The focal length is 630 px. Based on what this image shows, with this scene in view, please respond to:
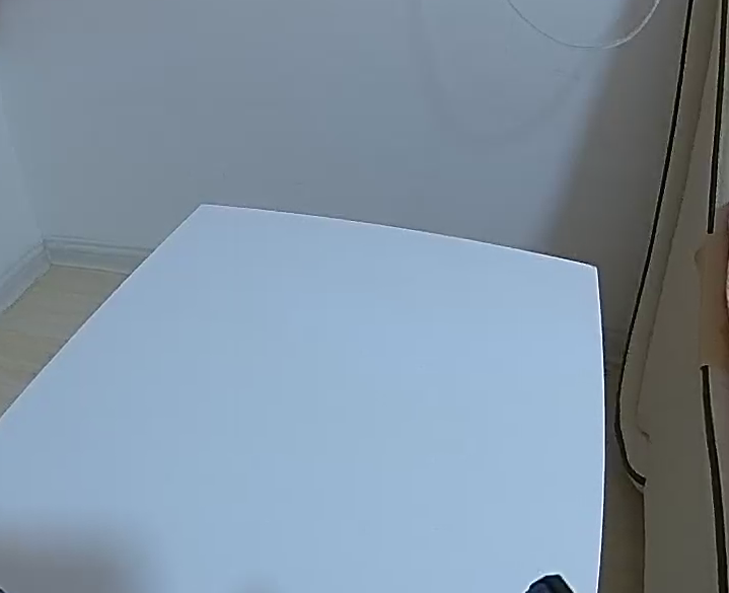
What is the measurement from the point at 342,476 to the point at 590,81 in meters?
0.816

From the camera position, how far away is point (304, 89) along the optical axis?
40.55 inches

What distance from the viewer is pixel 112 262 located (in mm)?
1365

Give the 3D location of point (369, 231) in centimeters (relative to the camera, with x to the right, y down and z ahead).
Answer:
(0.5, -5.3, 51.2)

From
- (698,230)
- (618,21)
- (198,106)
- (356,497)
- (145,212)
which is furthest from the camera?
(145,212)

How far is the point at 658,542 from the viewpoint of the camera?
653mm

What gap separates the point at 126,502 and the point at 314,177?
2.942ft

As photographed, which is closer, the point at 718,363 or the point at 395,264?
the point at 395,264

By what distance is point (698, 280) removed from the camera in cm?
69.2

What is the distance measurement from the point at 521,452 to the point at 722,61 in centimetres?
61.5

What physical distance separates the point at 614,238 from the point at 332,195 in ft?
1.662

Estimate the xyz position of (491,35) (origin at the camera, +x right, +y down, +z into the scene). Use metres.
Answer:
(0.206, -0.409, 0.902)

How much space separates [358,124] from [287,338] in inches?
28.44

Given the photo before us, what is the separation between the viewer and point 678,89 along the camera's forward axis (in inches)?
32.32

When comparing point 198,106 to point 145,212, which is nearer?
point 198,106

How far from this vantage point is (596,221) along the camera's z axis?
3.330 ft

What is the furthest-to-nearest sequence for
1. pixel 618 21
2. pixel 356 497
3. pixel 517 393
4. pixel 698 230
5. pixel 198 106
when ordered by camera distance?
pixel 198 106 > pixel 618 21 > pixel 698 230 > pixel 517 393 > pixel 356 497

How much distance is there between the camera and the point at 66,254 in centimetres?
138.9

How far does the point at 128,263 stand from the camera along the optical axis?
1.353 meters

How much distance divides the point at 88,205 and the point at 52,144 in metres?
0.165

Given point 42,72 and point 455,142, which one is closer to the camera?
point 455,142

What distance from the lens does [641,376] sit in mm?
944

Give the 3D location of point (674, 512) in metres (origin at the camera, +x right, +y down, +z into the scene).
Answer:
(0.364, 0.225, 0.621)
